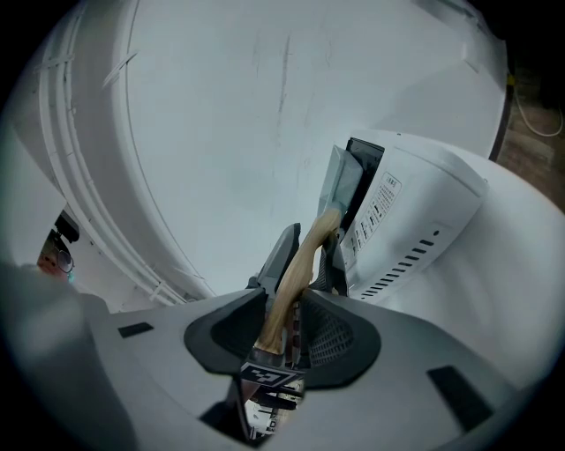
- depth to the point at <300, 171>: 52.5 cm
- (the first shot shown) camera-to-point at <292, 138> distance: 45.0 cm
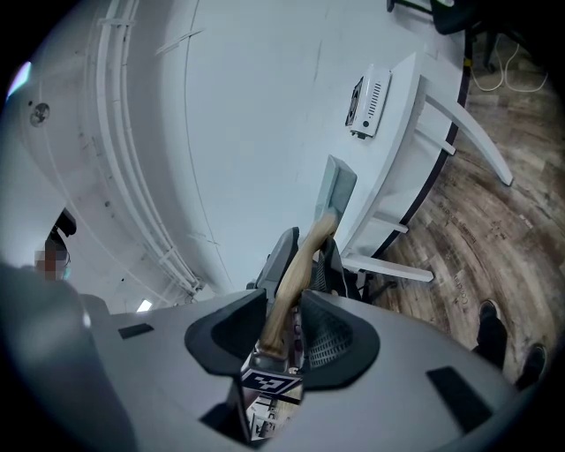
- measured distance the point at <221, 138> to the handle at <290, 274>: 126.8 cm
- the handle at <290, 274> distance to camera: 11.1 cm
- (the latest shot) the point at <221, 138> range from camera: 95.5 cm
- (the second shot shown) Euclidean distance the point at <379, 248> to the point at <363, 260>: 88.1 cm
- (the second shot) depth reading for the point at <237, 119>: 83.3 cm
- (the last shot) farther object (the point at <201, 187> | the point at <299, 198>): The point at <201, 187>
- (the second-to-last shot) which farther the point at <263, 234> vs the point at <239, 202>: The point at <263, 234>
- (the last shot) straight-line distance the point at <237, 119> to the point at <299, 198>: 80.7 cm
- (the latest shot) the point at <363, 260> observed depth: 63.2 cm
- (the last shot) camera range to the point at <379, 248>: 126.3 cm
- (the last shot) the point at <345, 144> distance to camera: 77.5 cm
